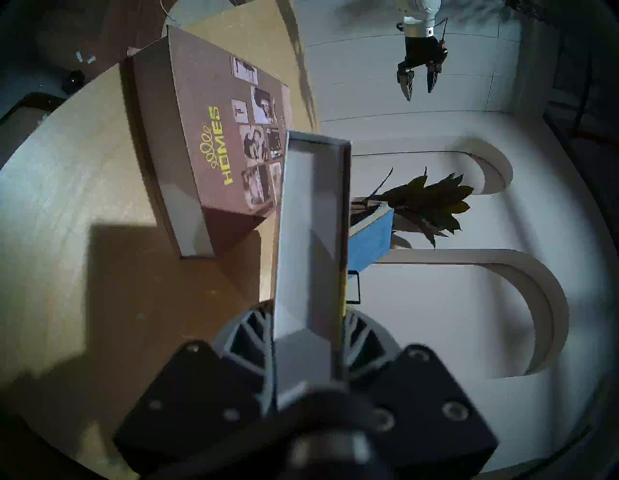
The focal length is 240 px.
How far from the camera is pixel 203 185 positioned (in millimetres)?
171

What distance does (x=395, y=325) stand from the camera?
4.825 feet

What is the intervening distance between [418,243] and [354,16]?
1982 mm

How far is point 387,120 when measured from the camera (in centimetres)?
239.7

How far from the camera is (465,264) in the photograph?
1.59 m

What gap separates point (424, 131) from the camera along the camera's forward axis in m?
2.18

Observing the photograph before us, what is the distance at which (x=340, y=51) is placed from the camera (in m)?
1.98

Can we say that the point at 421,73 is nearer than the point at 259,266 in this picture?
No

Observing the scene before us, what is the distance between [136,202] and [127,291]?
0.204 feet

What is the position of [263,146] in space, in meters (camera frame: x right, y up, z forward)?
(-0.050, 0.112, 0.271)

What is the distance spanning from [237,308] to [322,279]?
0.21 m

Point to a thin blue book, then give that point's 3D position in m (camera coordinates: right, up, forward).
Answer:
(369, 241), at (0.126, -0.001, 0.464)

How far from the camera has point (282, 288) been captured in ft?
0.36

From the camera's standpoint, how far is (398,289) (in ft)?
5.25

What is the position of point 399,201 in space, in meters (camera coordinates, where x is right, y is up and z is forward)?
(0.615, 0.260, 1.519)

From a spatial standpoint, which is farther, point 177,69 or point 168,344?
point 168,344

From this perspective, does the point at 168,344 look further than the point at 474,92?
No

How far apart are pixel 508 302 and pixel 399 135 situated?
1735mm
